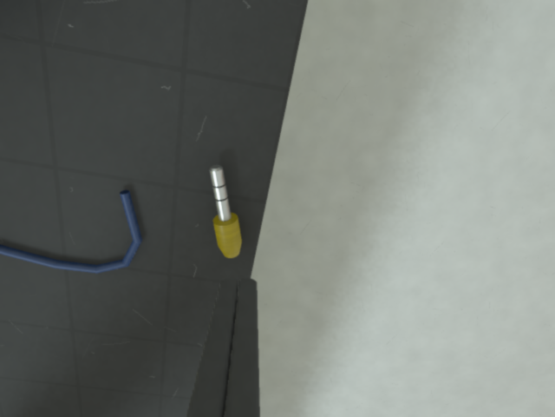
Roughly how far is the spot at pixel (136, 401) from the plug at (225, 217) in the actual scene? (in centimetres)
approx 18.8 centimeters
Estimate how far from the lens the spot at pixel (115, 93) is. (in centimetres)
Its depth is about 18.4 centimeters.
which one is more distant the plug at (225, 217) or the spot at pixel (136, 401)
The spot at pixel (136, 401), it's more distant.
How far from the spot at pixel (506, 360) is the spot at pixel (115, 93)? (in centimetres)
Straight line: 143.0 centimeters.
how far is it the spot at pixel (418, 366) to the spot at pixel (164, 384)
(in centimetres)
Estimated: 117.2 centimeters.
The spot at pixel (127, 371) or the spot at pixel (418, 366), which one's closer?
Looks like the spot at pixel (127, 371).
